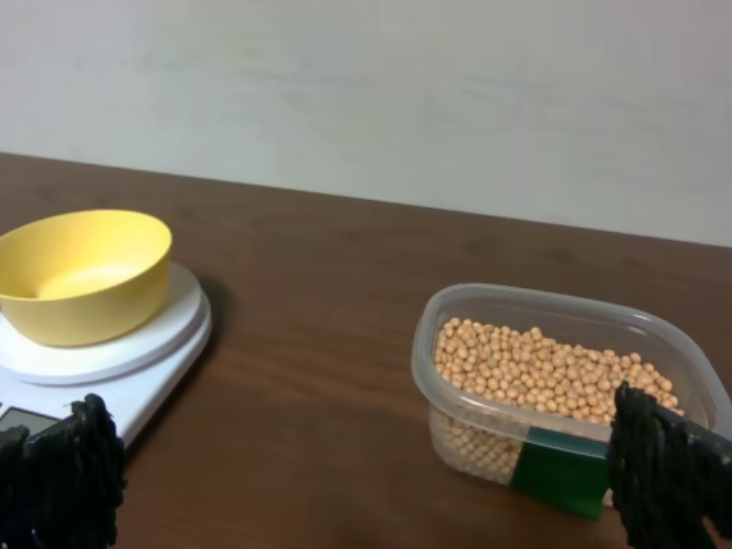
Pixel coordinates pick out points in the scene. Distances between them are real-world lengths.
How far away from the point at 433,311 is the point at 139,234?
0.719ft

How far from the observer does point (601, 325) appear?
0.321 metres

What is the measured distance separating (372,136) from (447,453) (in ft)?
1.318

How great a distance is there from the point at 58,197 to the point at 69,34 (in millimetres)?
206

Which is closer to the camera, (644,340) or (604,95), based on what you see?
(644,340)

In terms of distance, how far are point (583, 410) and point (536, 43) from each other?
0.392 metres

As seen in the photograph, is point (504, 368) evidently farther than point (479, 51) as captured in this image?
No

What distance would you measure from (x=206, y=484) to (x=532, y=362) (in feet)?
0.663

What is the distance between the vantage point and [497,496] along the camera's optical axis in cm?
27.3

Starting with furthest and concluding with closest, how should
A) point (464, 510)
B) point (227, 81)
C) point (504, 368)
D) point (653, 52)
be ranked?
point (227, 81) > point (653, 52) > point (504, 368) > point (464, 510)

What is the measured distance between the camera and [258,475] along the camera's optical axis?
10.93 inches

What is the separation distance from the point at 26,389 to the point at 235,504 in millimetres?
148

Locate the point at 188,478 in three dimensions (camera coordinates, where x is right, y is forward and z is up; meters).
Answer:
(-0.099, 0.273, -0.114)

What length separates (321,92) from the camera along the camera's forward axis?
573 mm

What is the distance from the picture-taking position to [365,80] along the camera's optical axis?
55.7 centimetres

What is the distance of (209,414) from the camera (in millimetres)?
313

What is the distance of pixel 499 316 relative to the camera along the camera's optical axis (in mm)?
324

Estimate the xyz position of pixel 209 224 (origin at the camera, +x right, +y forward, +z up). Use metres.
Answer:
(-0.172, 0.541, 0.055)

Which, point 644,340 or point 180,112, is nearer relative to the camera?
point 644,340

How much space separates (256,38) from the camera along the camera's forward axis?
1.831 feet

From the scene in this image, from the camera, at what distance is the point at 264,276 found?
0.457 metres

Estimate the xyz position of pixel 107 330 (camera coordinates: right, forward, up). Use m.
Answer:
(-0.159, 0.301, -0.034)

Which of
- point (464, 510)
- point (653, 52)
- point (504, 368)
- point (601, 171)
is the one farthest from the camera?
point (601, 171)
